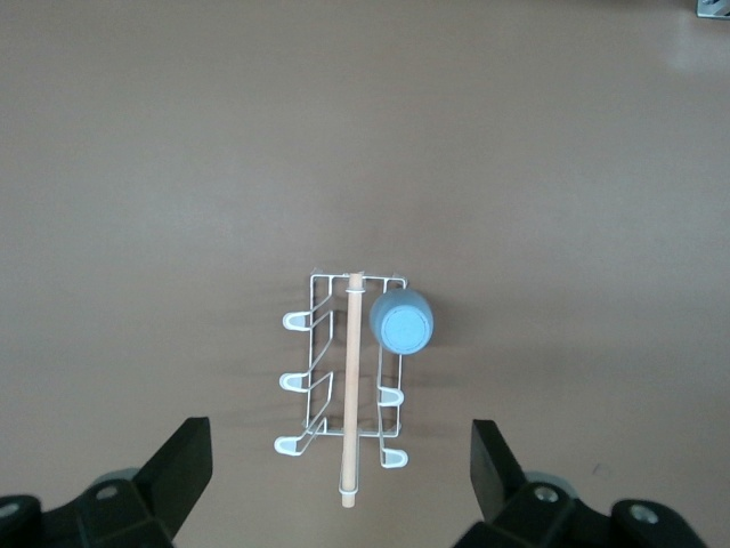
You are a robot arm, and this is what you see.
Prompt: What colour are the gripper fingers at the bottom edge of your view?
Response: The gripper fingers are black.

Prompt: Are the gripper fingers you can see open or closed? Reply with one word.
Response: Open

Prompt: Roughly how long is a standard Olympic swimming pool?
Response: 50 metres

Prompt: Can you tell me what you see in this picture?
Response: A white wire rack with a wooden rod up its middle stands on a plain greyish-brown surface with a blue cup hung upside down on it, and black gripper fingers show at the bottom corners.

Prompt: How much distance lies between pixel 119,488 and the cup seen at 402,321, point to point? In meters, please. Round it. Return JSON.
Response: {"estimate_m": 0.37}

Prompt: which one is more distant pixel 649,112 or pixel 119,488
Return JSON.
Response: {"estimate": "pixel 649,112"}

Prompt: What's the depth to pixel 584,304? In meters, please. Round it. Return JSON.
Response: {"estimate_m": 0.63}

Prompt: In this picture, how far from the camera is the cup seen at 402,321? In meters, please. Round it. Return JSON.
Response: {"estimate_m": 0.47}

